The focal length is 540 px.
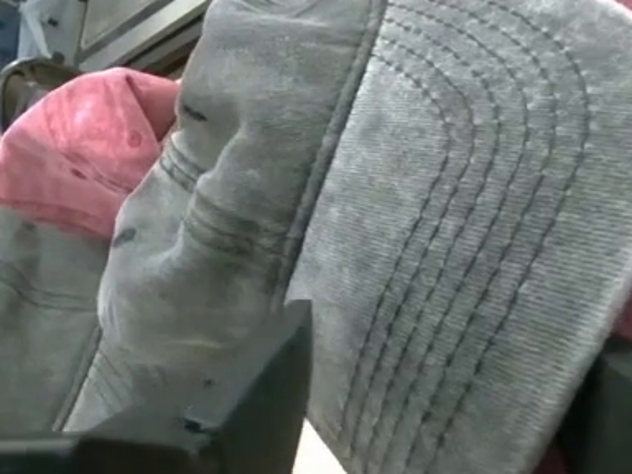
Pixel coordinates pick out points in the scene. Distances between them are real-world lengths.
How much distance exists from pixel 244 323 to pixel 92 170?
0.199 metres

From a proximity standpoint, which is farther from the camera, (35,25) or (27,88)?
(35,25)

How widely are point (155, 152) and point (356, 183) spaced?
8.23 inches

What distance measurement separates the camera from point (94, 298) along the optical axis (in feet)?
0.987

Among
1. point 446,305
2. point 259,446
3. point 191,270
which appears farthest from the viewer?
point 191,270

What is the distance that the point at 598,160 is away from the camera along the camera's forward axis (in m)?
0.082

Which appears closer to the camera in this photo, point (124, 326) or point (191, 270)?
point (191, 270)

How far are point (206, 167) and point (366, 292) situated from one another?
0.244 ft

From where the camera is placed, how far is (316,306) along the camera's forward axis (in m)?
0.121

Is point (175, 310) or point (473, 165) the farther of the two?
point (175, 310)

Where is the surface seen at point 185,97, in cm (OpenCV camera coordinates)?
(-3.8, -4.1, 16.4)

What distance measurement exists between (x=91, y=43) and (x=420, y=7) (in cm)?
324.9

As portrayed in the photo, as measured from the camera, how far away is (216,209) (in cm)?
14.1

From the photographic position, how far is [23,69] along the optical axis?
47.5cm

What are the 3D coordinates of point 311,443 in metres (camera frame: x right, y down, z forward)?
(-0.001, 0.077, 0.201)

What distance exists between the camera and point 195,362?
0.165 m

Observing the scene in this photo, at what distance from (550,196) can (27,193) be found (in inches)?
12.57

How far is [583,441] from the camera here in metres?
0.080

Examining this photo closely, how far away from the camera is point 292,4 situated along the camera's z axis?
0.156 m

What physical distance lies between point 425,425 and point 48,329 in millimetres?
238

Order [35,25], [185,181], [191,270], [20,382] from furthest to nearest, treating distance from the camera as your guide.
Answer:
[35,25] > [20,382] > [185,181] > [191,270]

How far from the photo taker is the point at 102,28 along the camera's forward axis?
2.895 meters

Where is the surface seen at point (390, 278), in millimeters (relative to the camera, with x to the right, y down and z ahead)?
(15, 8, 105)
